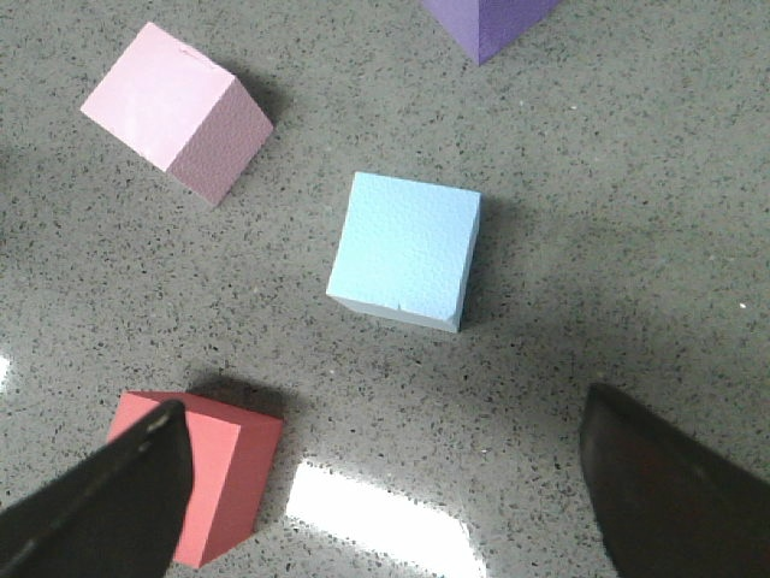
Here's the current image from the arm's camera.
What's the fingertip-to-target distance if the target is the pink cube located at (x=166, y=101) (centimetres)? 24.5
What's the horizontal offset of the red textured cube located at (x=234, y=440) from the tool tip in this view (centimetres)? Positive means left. 6.9
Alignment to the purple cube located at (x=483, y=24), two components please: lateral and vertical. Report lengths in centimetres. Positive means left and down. -4.8, -8.4
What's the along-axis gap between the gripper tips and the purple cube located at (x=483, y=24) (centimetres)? 23.6
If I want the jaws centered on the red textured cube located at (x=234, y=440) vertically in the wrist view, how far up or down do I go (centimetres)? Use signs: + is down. 8.9
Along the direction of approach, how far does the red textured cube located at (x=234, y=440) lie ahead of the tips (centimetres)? 12.1
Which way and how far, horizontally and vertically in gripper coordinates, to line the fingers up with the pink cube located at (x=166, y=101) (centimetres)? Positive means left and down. 11.3, -4.7
